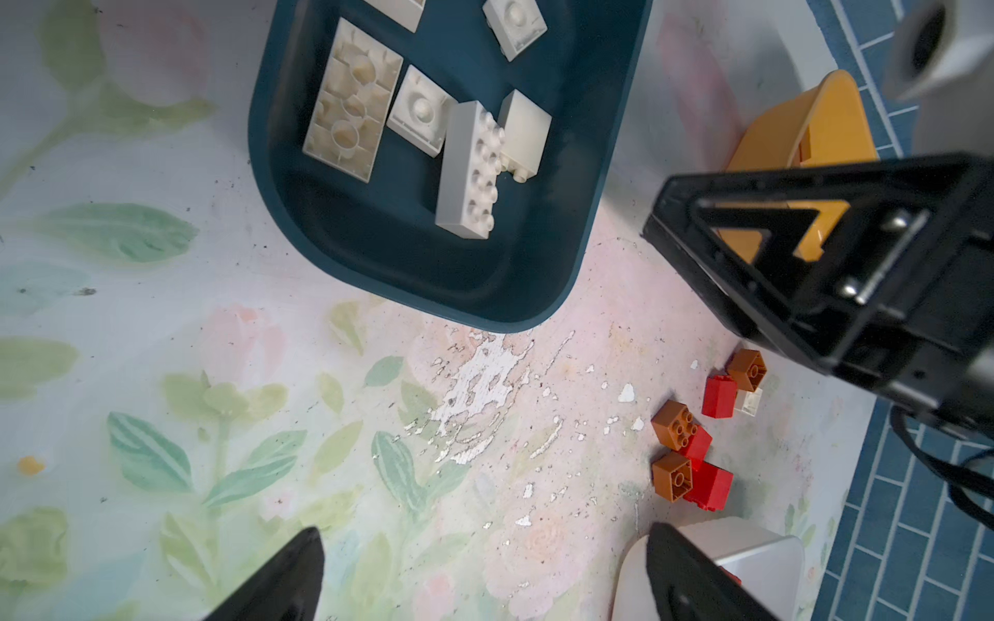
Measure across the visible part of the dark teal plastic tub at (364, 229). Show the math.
Physical size ≈ 16.9 cm
Opposite edges: (257, 83), (605, 174)
Apparent size = √((605 − 257)² + (174 − 83)²) = 360 px
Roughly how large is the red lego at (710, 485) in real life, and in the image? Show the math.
Physical size ≈ 4.2 cm
Opposite edges: (701, 508), (718, 468)
Apparent size = √((718 − 701)² + (508 − 468)²) = 43 px
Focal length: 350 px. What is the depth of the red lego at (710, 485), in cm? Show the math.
Distance from the camera = focal length × physical size ÷ apparent size = 350 × 4.2 ÷ 43 = 34.2 cm
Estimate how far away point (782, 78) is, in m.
0.381
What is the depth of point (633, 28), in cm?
20.4
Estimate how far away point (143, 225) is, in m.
0.162
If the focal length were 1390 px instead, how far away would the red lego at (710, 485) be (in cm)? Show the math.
Distance from the camera = focal length × physical size ÷ apparent size = 1390 × 4.2 ÷ 43 = 135.8 cm
